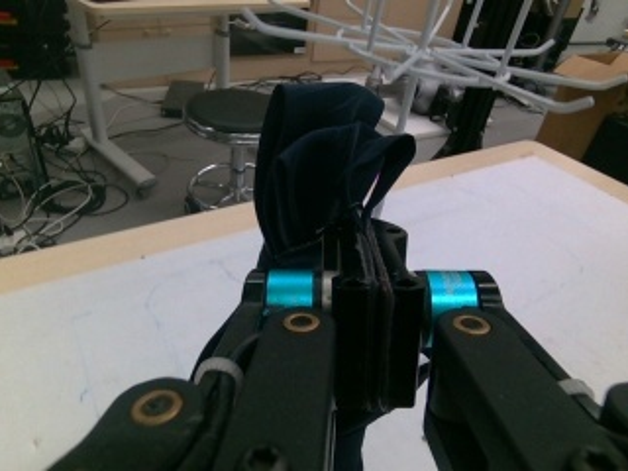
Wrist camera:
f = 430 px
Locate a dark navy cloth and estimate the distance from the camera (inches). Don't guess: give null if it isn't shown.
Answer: (x=320, y=171), 4.7 inches
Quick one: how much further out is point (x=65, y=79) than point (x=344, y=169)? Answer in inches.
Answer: 87.7 inches
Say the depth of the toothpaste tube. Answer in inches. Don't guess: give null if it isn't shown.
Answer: null
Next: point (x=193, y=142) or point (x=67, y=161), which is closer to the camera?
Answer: point (x=67, y=161)
